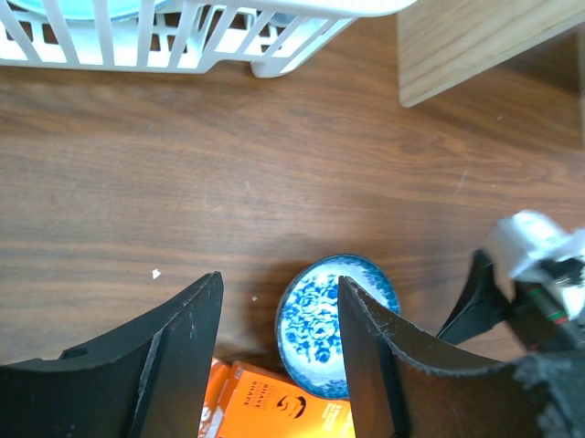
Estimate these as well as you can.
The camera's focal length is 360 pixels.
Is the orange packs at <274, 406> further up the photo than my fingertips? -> no
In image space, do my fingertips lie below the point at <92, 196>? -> yes
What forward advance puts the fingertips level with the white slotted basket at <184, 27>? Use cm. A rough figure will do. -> 15 centimeters
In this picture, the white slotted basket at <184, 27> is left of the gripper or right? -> left
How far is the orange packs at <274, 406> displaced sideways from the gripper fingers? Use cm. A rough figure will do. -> left by 1 centimeter
